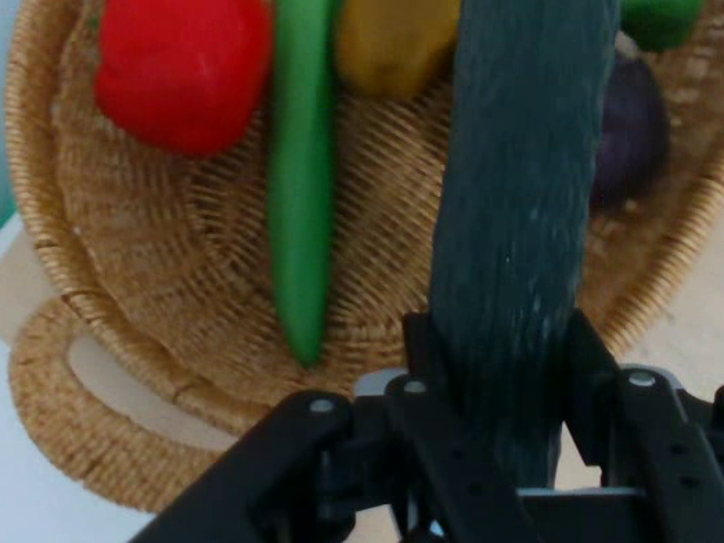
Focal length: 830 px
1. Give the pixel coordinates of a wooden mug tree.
I can't answer that: there isn't a wooden mug tree in the photo.
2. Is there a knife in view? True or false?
False
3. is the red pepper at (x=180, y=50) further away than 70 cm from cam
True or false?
False
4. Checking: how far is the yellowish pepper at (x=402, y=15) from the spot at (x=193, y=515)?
25.1 cm
